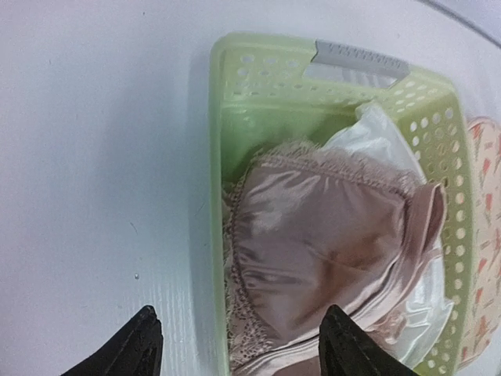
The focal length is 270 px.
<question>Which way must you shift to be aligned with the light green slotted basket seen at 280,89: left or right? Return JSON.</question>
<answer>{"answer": "right"}</answer>
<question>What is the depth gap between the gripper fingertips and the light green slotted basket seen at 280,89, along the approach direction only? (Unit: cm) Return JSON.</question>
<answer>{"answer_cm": 14.3}</answer>
